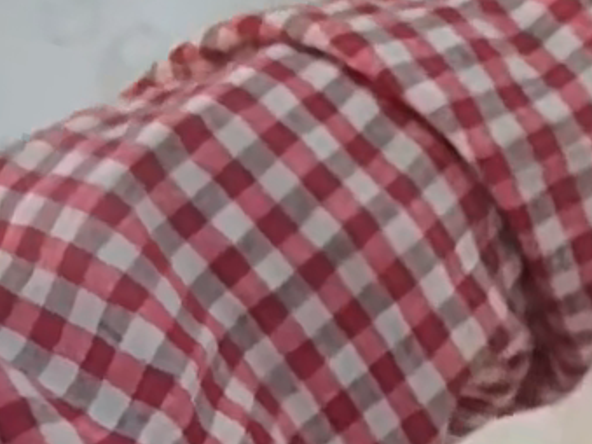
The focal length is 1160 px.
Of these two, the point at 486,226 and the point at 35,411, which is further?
the point at 486,226

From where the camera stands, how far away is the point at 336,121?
216 millimetres

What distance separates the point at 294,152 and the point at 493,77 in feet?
0.14

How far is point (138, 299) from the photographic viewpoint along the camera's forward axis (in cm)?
19.1

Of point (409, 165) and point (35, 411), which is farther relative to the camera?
point (409, 165)

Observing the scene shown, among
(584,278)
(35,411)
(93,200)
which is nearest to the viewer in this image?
(35,411)

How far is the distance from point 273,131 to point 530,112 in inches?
1.91

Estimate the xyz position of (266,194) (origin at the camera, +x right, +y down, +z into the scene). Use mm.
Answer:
(-5, -5, 210)

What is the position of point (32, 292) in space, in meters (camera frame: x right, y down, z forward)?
(-0.044, 0.012, 0.196)

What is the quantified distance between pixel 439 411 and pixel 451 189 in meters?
0.04

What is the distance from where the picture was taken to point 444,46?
22.0cm

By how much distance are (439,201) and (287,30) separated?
46 mm

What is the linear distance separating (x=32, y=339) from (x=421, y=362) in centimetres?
6.8

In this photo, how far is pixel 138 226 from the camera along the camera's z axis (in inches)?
7.89

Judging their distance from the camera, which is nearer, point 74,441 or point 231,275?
point 74,441

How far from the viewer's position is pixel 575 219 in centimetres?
21.9

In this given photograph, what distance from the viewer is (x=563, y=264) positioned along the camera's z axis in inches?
8.73

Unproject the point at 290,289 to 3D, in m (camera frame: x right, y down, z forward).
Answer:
(-0.001, 0.012, 0.210)

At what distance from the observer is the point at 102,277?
0.630 feet

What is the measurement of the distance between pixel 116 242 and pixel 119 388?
0.03 meters

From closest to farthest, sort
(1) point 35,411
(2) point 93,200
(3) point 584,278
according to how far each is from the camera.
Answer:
1. (1) point 35,411
2. (2) point 93,200
3. (3) point 584,278

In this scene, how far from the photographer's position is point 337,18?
0.736 ft

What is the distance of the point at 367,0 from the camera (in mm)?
233
